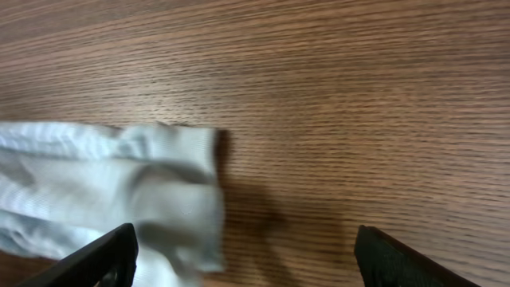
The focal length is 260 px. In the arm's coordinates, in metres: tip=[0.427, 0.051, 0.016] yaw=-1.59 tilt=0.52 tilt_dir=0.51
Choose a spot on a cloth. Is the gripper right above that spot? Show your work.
Cloth: pixel (92, 178)
Going straight down, the gripper lands at: (269, 217)
Gap right in the image: about -0.106 m
Gap up in the image: about 0.015 m
Image right, in the arm's axes = (cos(yaw), sin(yaw)) = (cos(-1.59), sin(-1.59)) = (-0.019, -1.000)
Image up, in the arm's axes = (-sin(yaw), cos(yaw)) = (1.000, -0.019)
Move = gap right * image right + gap up * image up = -0.106 * (-0.019, -1.000) + 0.015 * (1.000, -0.019) = (0.017, 0.106) m
Goal = tip + move = (0.427, 0.051) + (0.017, 0.106) = (0.444, 0.157) m
Length of the move = sqrt(0.017^2 + 0.106^2) = 0.107 m
Lined up (within 0.02 m)? 0.107 >= 0.02, so no
